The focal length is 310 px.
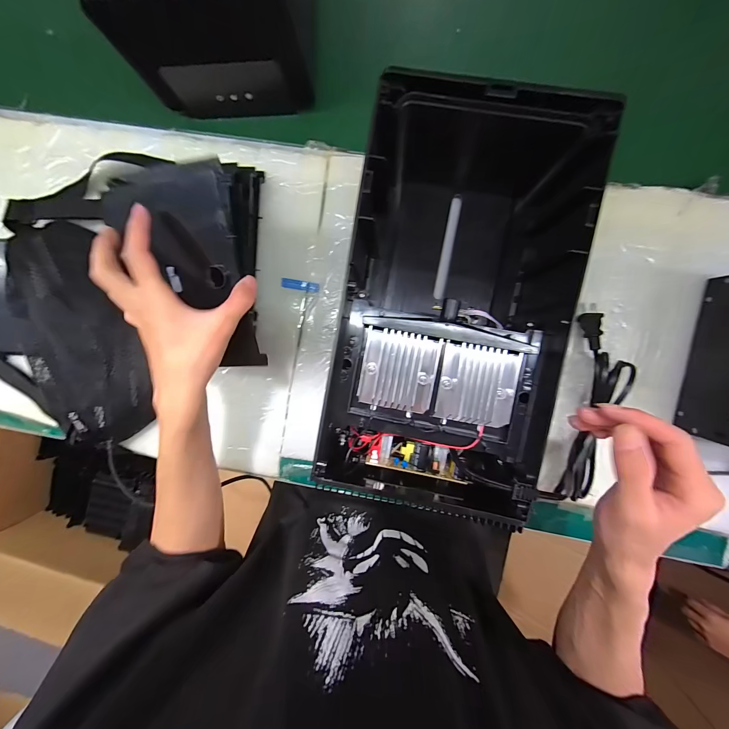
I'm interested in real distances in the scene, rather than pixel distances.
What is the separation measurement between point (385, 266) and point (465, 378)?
0.169m

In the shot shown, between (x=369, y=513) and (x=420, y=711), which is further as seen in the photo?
(x=369, y=513)

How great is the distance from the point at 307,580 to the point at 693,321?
504 millimetres

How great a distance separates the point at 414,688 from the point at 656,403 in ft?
1.304

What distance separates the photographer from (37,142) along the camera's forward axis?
41.7 centimetres

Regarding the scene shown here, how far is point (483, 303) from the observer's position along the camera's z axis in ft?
1.240

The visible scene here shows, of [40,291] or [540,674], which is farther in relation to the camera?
[40,291]

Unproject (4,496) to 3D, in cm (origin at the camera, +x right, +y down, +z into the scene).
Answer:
(-100.1, 36.8, 86.2)

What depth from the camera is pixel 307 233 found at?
39.5 centimetres

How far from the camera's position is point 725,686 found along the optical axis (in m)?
0.730

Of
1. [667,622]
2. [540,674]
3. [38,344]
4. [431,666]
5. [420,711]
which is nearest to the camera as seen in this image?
[420,711]

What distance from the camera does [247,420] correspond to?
0.421 m

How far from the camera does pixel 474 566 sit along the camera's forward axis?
1.328 ft

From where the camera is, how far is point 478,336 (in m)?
0.269

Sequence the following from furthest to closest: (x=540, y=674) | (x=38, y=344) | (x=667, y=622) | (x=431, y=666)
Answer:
(x=667, y=622), (x=38, y=344), (x=540, y=674), (x=431, y=666)

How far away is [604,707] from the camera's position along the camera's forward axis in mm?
260

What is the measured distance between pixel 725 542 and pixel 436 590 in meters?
0.390

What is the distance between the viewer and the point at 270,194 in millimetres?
391

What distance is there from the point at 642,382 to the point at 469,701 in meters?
0.376

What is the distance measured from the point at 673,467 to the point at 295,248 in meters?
0.410

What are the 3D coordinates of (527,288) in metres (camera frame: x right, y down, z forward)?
(0.187, -0.087, 0.356)

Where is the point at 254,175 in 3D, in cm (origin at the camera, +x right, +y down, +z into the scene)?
(-13.3, -22.7, 37.3)
